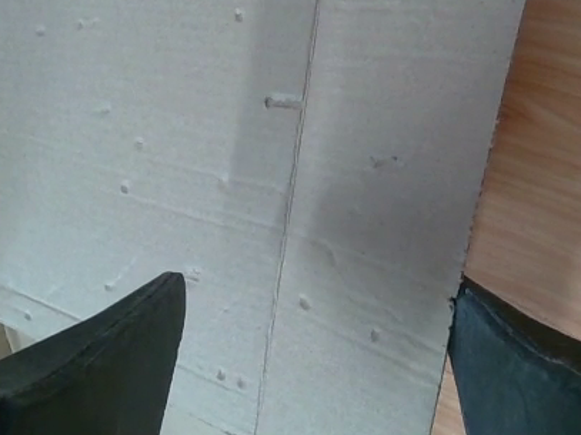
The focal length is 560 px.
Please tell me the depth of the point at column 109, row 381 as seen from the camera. 10.0 cm
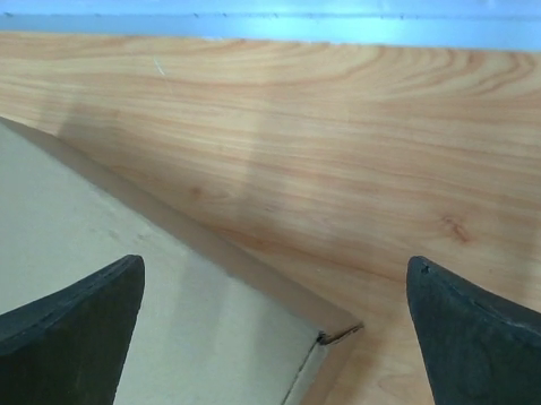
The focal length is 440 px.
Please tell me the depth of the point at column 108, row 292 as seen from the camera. 12.0 cm
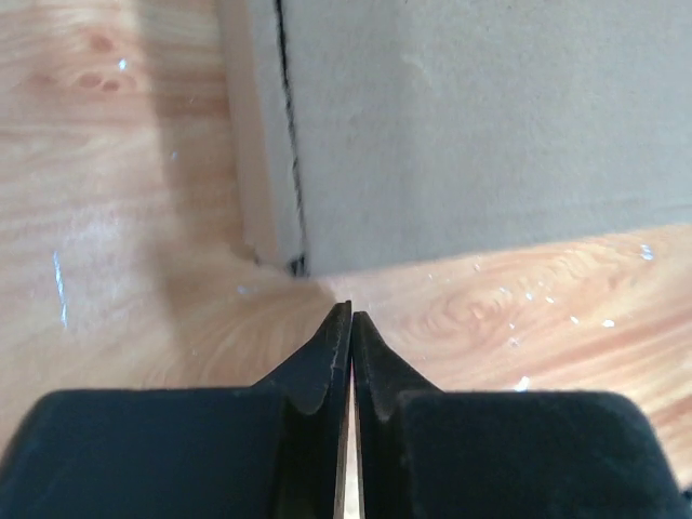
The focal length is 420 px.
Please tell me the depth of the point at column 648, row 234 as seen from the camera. 22.3 cm
